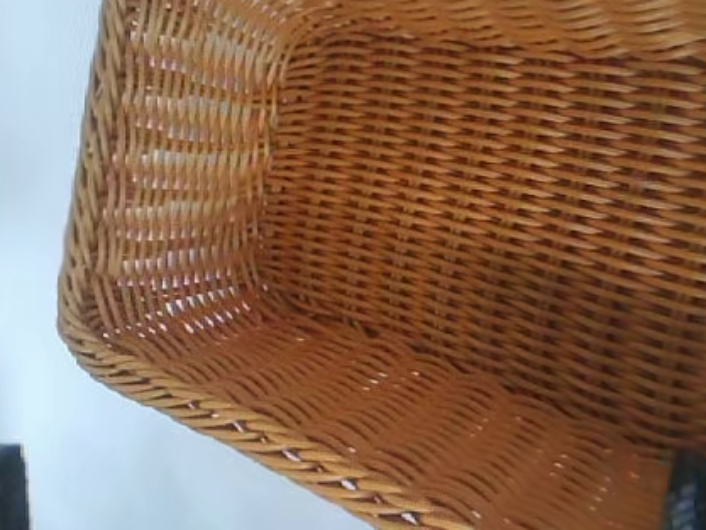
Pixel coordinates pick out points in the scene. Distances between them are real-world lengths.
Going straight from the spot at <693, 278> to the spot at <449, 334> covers 9.2cm.
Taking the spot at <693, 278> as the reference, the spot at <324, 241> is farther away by 9.0cm.
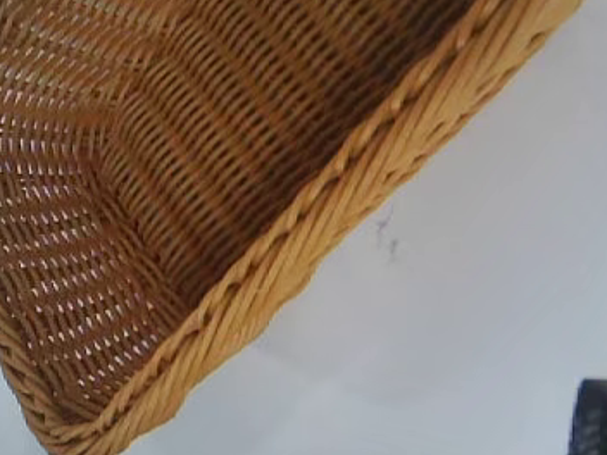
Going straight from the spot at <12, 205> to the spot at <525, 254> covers 21.4cm.
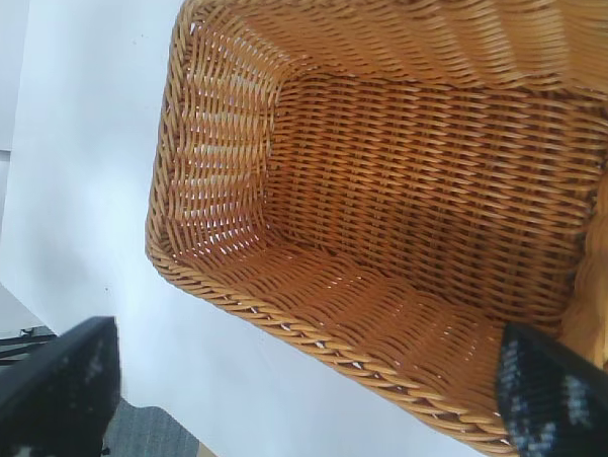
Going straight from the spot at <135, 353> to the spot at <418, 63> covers 38.0cm.
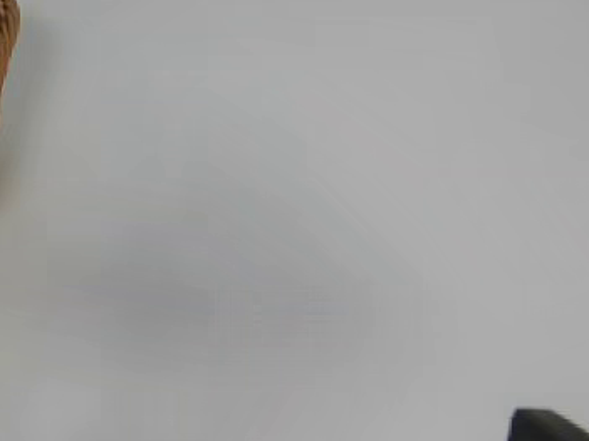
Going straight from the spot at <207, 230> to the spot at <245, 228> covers 2.2cm.
